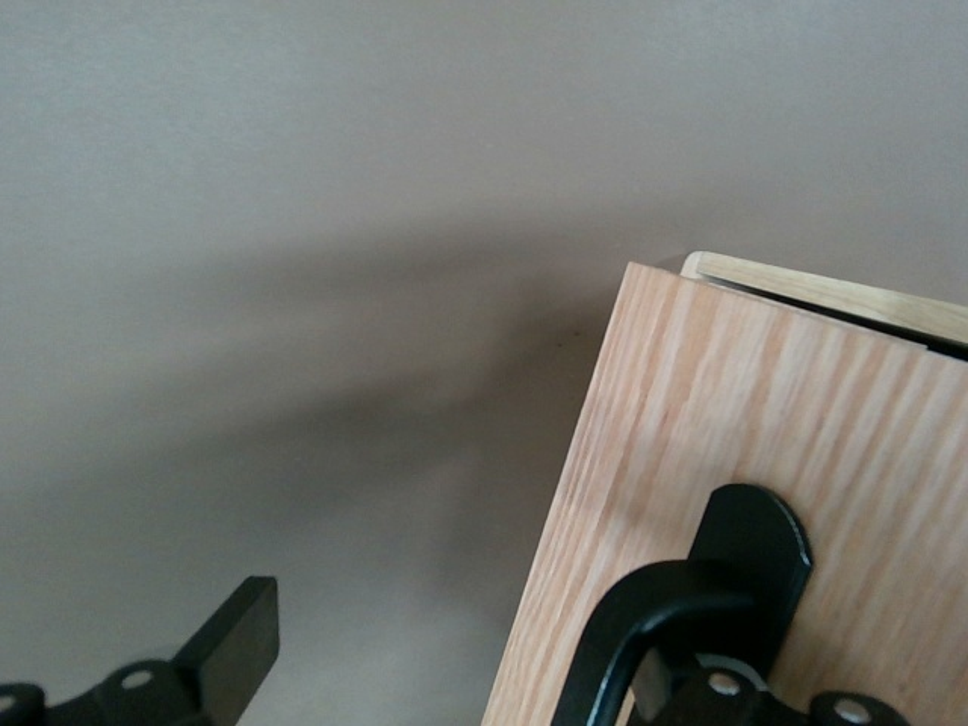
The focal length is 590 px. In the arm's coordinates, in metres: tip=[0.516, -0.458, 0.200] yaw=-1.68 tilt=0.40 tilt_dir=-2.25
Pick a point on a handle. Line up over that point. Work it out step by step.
Handle: pixel (664, 604)
Going straight down, the gripper lands at: (347, 341)
Offset right in the image ≈ 0.038 m
Offset up in the image ≈ 0.013 m (measured parallel to the ground, though from here the point appears below the landing spot)
Image right, in the arm's axes = (cos(yaw), sin(yaw)) = (cos(-1.68), sin(-1.68)) = (-0.109, -0.994)
Image up, in the arm's axes = (-sin(yaw), cos(yaw)) = (0.994, -0.109)
Move = offset right × image right + offset up × image up = 0.038 × (-0.109, -0.994) + 0.013 × (0.994, -0.109) = (0.009, -0.039) m
Target = tip + move = (0.516, -0.458) + (0.009, -0.039) = (0.525, -0.497) m
Distance to move = √(0.009² + (-0.039)²) = 0.040 m
Already lined up (within 0.02 m)? 0.040 ≥ 0.02, so no
